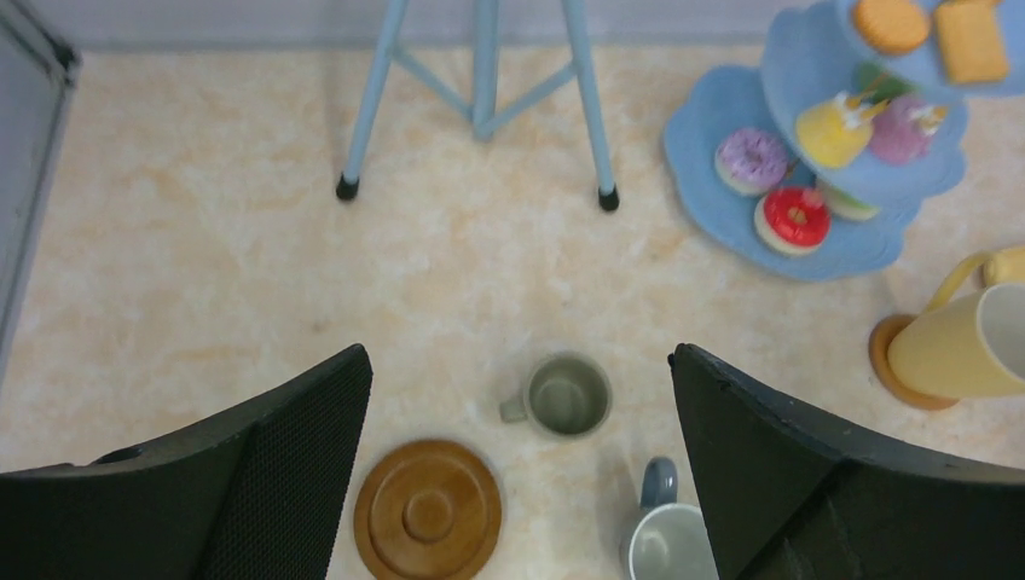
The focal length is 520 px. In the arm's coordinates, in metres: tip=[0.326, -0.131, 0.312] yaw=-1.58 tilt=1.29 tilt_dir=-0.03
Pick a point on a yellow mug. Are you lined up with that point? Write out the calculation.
Yellow mug: at (955, 355)
Going straight down, the gripper lands at: (485, 463)
Gap right in the image ≈ 0.352 m
Gap up in the image ≈ 0.075 m
Image right, in the arm's axes = (cos(yaw), sin(yaw)) = (cos(-1.58), sin(-1.58)) = (-0.009, -1.000)
Image up, in the arm's axes = (-sin(yaw), cos(yaw)) = (1.000, -0.009)
Move = gap right * image right + gap up * image up = 0.352 * (-0.009, -1.000) + 0.075 * (1.000, -0.009) = (0.072, -0.353) m
New position = tip + move = (0.326, -0.131) + (0.072, -0.353) = (0.398, -0.484) m
Length of the move = sqrt(0.072^2 + (-0.353)^2) = 0.360 m
Lined up (within 0.02 m)? 0.360 >= 0.02, so no
